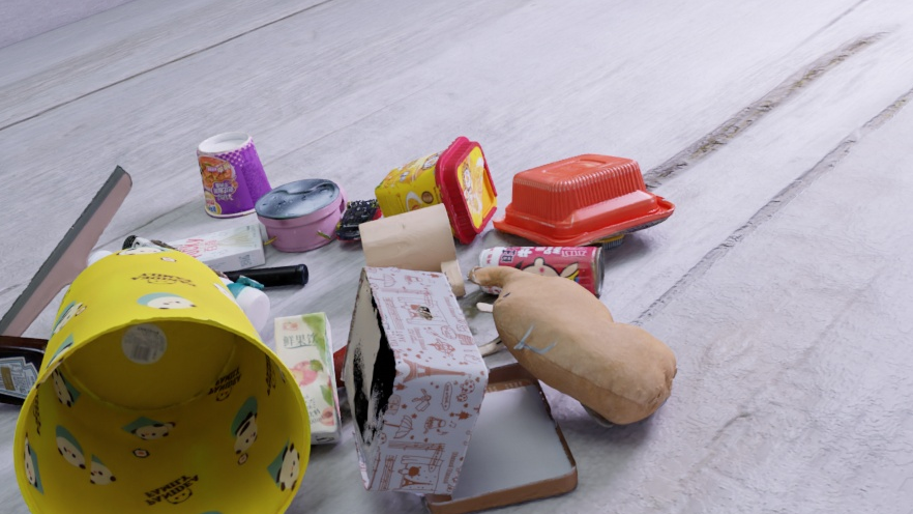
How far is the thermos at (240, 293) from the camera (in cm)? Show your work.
Edge pixels: (95, 250), (269, 319)
Real span across the view ≈ 21.6 cm
Span in the image = sqrt((269 - 95)^2 + (319 - 250)^2) = 187 px
Focal length ≈ 950 px
Depth = focal length * real span / span in the image = 950 * 21.6 / 187 = 109.7 cm
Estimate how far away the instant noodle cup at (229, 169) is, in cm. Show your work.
Edge pixels: (233, 132), (233, 217)
Real span across the view ≈ 12.7 cm
Span in the image = 217 - 132 = 85 px
Depth = focal length * real span / span in the image = 950 * 12.7 / 85 = 141.9 cm
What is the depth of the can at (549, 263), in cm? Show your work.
Edge pixels: (481, 252), (603, 283)
Real span across the view ≈ 14.0 cm
Span in the image = sqrt((603 - 481)^2 + (283 - 252)^2) = 126 px
Depth = focal length * real span / span in the image = 950 * 14.0 / 126 = 105.6 cm
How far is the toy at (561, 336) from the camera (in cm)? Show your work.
Edge pixels: (471, 271), (663, 404)
Real span across the view ≈ 21.3 cm
Span in the image = sqrt((663 - 471)^2 + (404 - 271)^2) = 234 px
Depth = focal length * real span / span in the image = 950 * 21.3 / 234 = 86.5 cm
